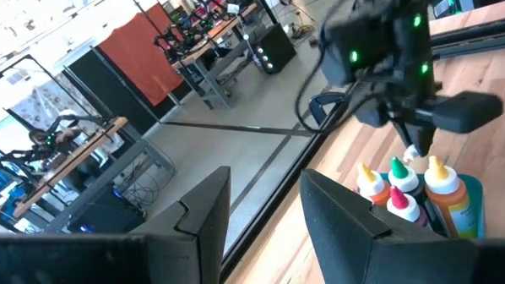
1. Would the yellow nozzle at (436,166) have to move rightward in the picture to reach its centre?
(A) yes
(B) no
B
2. If a tool sits on the right side of the yellow nozzle in the camera's view and pushes it sideways, will the yellow nozzle move away from the gripper?
(A) no
(B) yes
A
